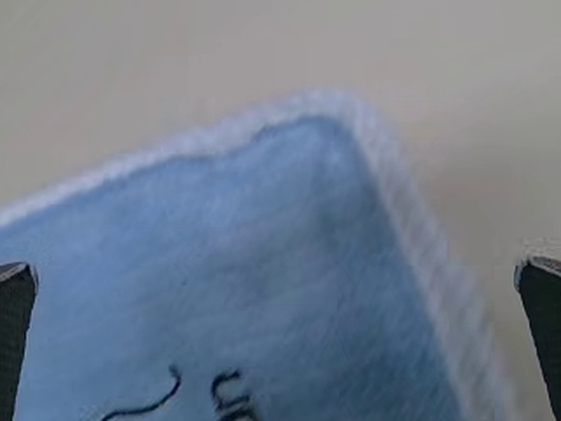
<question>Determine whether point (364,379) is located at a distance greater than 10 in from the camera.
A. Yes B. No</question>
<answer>B</answer>
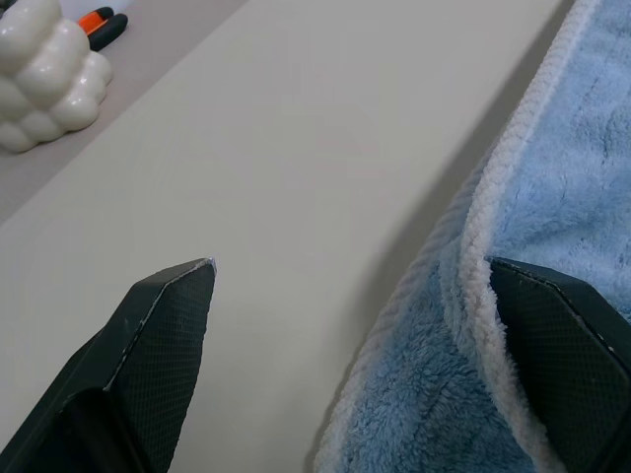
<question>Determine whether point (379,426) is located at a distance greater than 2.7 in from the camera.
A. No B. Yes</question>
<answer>B</answer>
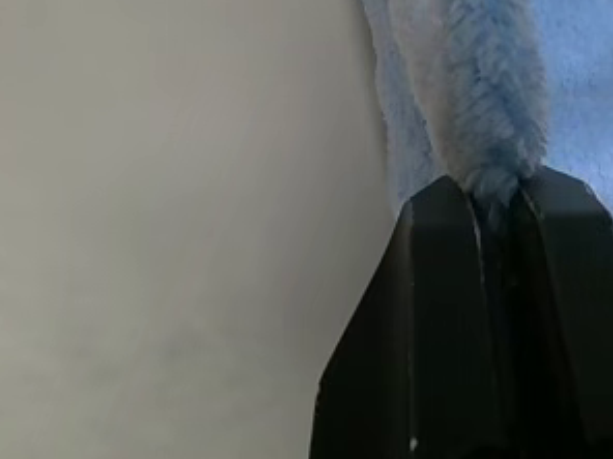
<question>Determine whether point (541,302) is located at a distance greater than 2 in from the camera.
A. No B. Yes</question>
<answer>B</answer>
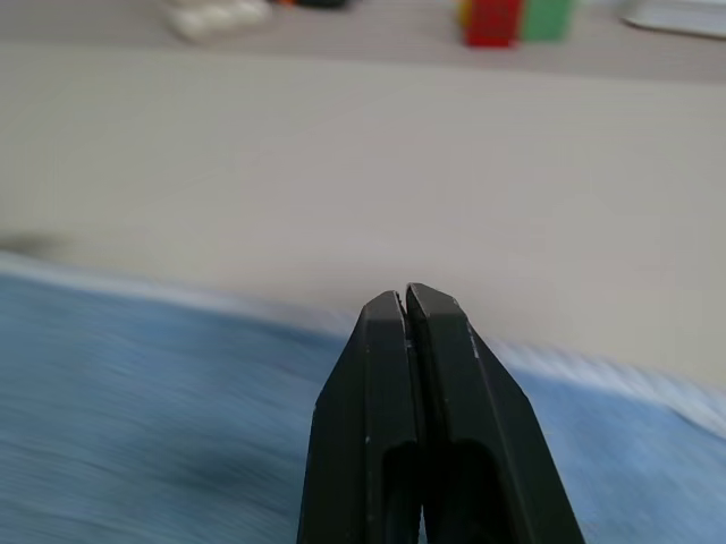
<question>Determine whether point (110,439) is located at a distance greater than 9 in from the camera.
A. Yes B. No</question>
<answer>B</answer>
